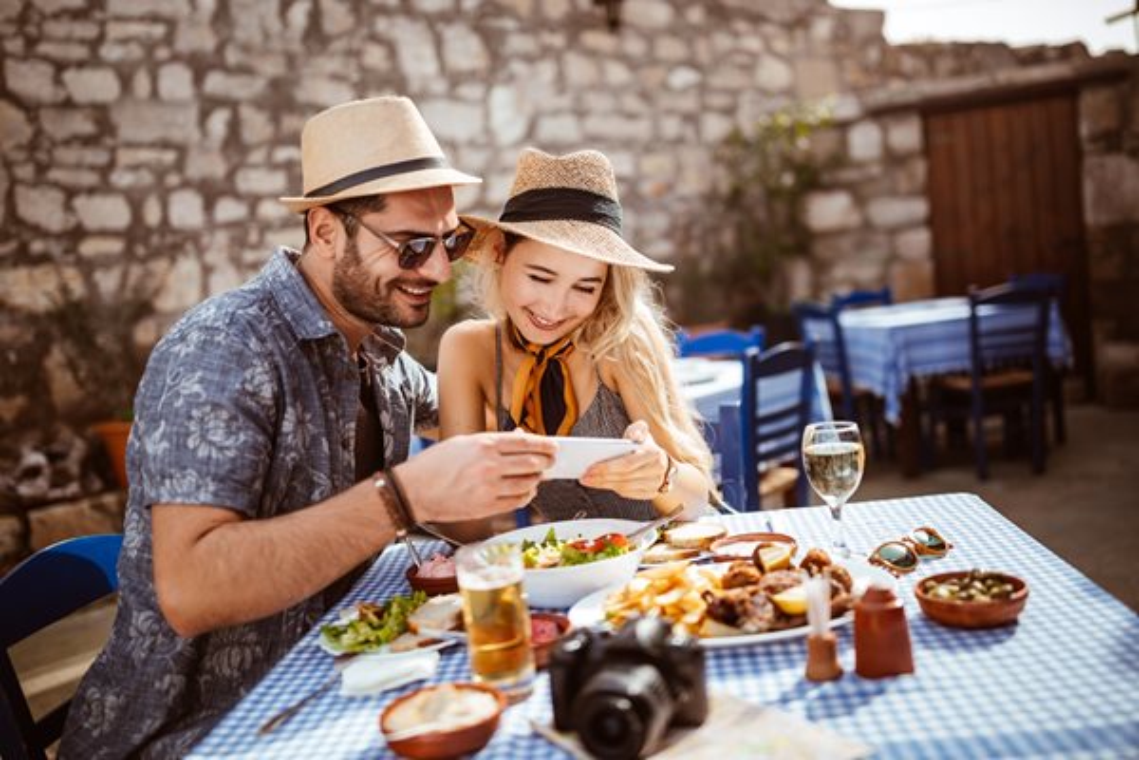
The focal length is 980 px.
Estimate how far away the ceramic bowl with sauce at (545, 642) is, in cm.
142.8
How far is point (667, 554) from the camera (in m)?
1.785
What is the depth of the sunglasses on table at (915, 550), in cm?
164.7
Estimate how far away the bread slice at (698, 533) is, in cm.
184.6
